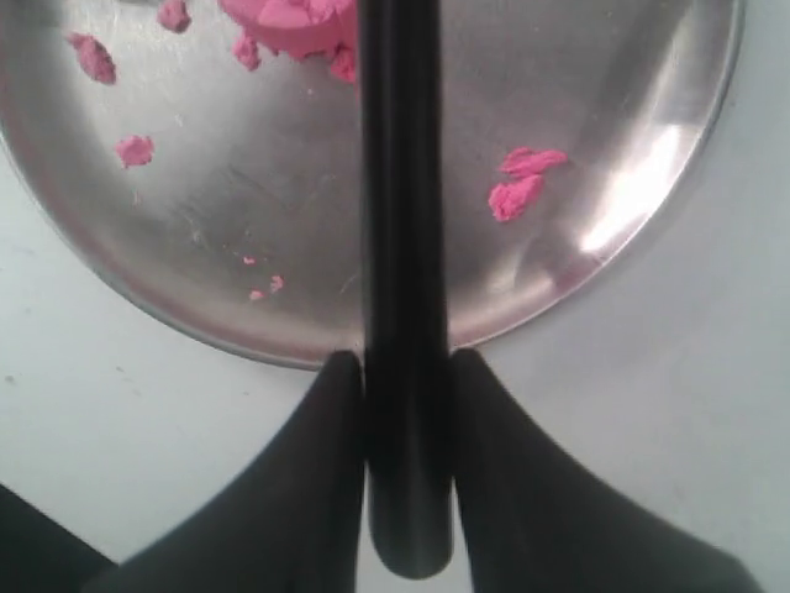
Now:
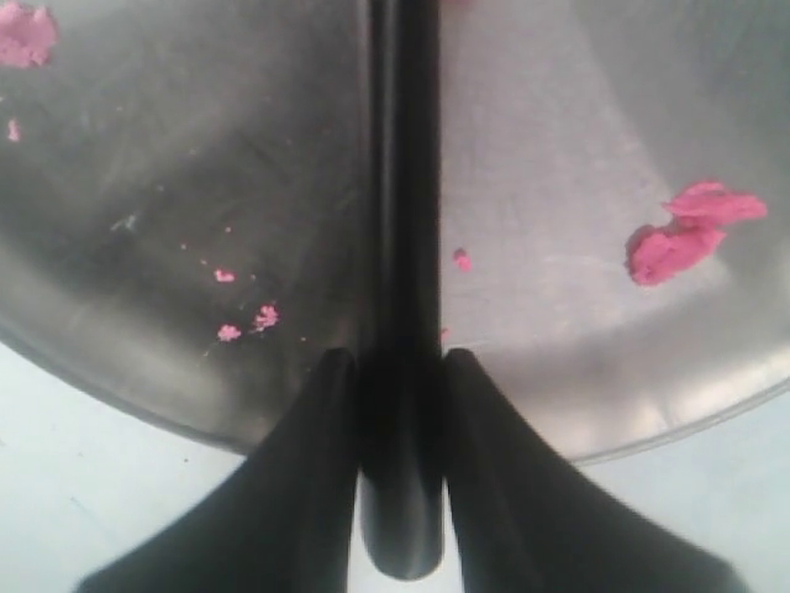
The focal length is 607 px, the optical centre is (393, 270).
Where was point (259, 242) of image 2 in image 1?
[265, 237]
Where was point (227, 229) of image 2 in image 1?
[247, 232]
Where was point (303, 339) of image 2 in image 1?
[301, 294]
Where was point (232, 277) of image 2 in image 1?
[253, 260]
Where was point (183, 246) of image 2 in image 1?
[224, 246]
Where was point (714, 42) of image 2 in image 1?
[487, 69]
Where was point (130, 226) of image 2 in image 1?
[195, 239]
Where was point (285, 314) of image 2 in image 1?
[287, 278]
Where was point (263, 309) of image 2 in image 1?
[274, 278]
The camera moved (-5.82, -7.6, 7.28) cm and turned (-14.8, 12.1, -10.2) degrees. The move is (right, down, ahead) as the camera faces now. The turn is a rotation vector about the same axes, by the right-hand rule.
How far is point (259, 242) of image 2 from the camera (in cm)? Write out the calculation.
Match in image 1: (265, 237)
Lens distortion: small
Without the rotation = (265, 237) rotated by (14.8, -12.1, 10.2) degrees = (135, 27)
Parallax in y = 27 − 242 = -215 px
Pixels from centre = 27 − 270 = -243 px
Depth = (focal length × move down − pixels from centre × move ahead) / parallax = (607 × (-7.6) − (-243) × 7.28) / (-215) = (-4613.2 − (-1769.04)) / (-215) = -2844.16 / (-215) = 13.2 cm
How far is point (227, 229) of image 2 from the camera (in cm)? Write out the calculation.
Match in image 1: (247, 232)
Lens distortion: small
Without the rotation = (247, 232) rotated by (14.8, -12.1, 10.2) degrees = (114, 16)
Parallax in y = 16 − 229 = -213 px
Pixels from centre = 16 − 270 = -254 px
Depth = (focal length × move down − pixels from centre × move ahead) / parallax = (607 × (-7.6) − (-254) × 7.28) / (-213) = (-4613.2 − (-1849.12)) / (-213) = -2764.08 / (-213) = 13.0 cm
